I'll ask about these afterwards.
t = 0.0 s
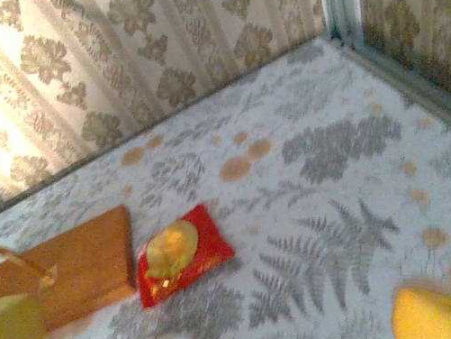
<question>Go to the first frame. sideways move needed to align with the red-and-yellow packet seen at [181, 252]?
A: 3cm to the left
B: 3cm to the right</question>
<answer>A</answer>
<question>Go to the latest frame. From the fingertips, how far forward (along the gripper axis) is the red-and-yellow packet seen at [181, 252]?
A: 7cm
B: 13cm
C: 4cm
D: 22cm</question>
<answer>D</answer>
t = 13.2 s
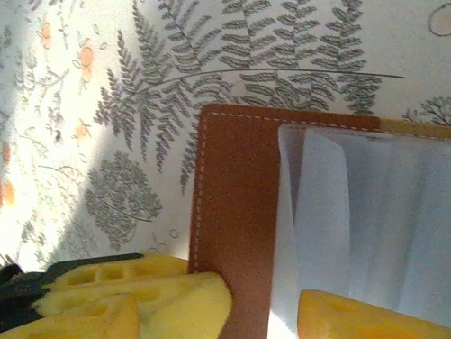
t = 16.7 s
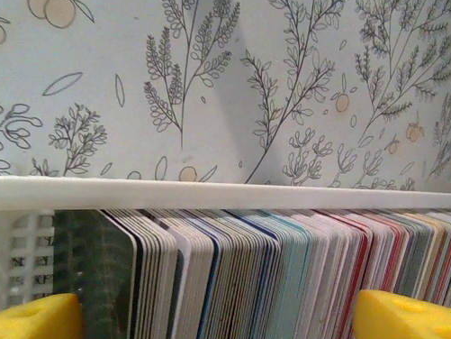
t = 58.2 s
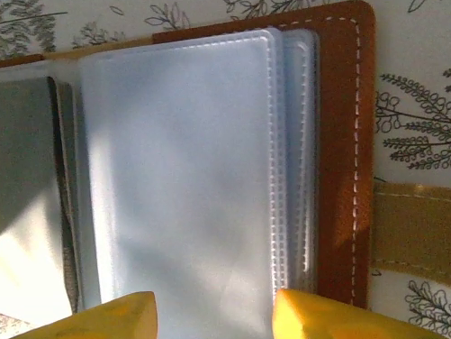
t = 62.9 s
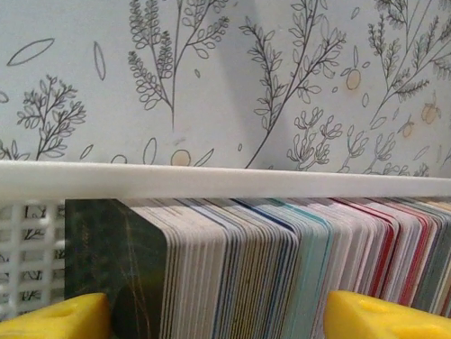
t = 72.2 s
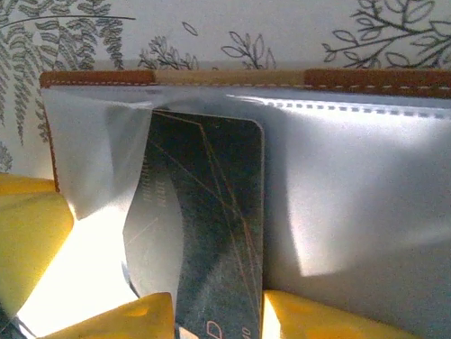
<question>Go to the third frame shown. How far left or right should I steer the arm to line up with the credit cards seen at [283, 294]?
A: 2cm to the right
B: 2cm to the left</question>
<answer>A</answer>
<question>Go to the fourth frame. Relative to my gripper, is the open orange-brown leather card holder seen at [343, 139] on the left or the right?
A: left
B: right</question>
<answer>B</answer>
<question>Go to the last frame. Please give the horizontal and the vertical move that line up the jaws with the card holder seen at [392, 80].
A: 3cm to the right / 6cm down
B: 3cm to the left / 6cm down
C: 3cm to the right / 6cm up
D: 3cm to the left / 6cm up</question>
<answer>C</answer>
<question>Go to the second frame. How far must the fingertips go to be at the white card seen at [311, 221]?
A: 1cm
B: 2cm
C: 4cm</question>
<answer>C</answer>
